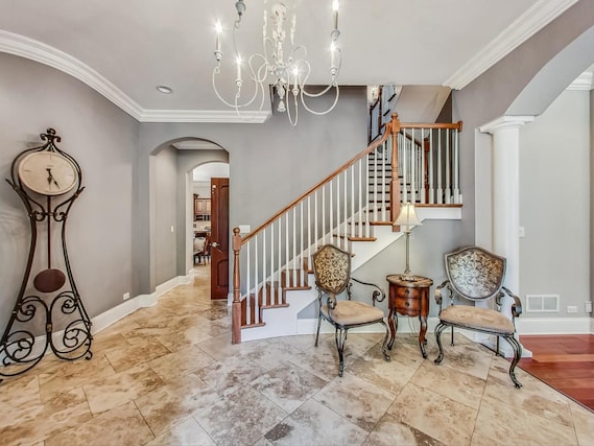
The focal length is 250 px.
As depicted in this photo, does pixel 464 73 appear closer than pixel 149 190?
Yes

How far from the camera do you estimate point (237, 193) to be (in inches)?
158

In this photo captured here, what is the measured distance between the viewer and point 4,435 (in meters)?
1.55

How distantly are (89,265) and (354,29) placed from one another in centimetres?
383

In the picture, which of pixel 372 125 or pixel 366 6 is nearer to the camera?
pixel 366 6

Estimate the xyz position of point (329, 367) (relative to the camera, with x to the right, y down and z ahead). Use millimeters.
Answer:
(296, 1354, 2369)

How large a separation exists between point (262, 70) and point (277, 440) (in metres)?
3.37

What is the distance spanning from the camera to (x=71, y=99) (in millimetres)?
2731

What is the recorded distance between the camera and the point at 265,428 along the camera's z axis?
5.40 feet

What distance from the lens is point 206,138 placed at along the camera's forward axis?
3.97 metres

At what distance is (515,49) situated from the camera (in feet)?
8.03

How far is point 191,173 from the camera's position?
5473 mm

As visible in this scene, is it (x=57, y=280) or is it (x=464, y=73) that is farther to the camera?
(x=464, y=73)

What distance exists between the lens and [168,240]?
16.0 ft

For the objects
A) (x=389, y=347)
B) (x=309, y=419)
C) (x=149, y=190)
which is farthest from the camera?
(x=149, y=190)

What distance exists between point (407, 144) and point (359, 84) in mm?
1746

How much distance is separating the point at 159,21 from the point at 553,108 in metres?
4.37

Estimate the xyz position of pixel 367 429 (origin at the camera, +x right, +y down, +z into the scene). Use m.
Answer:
(0.46, 1.35, 1.66)

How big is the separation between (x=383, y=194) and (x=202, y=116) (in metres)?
2.97

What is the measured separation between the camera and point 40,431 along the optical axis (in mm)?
1580

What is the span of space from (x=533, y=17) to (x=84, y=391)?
4809 millimetres

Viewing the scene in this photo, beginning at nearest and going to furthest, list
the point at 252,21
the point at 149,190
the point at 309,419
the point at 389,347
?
the point at 309,419 < the point at 252,21 < the point at 389,347 < the point at 149,190

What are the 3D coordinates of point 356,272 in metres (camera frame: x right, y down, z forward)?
(0.71, 0.60, 3.08)
